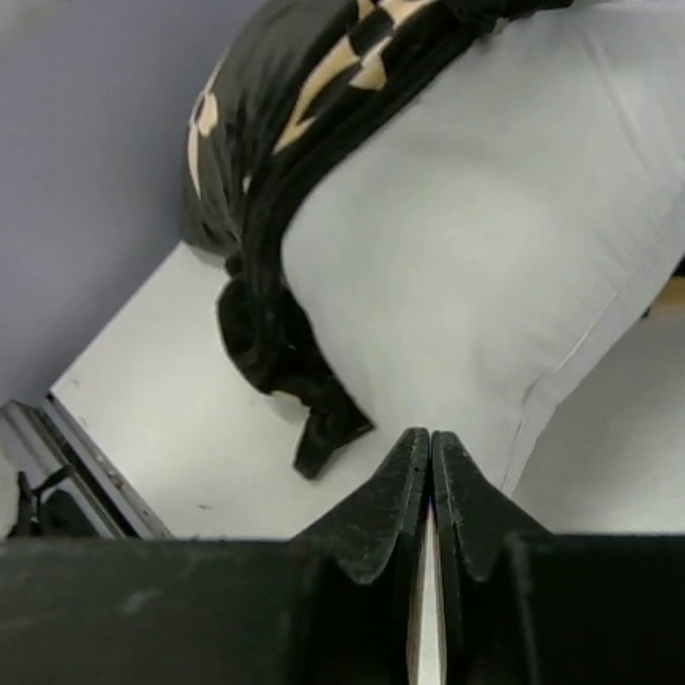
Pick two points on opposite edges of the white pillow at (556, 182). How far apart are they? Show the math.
Real span ~ 17.9 cm
Edges: (428, 88), (671, 268)
Apparent span = sqrt((671 - 428)**2 + (268 - 88)**2) = 302 px
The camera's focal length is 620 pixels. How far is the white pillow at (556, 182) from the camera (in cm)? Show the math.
Depth = focal length * real span / apparent span = 620 * 17.9 / 302 = 36.7 cm
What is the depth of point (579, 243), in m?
0.34
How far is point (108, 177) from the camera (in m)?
0.74
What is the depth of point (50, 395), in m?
0.74
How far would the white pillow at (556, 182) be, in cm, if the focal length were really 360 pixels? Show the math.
Depth = focal length * real span / apparent span = 360 * 17.9 / 302 = 21.3 cm
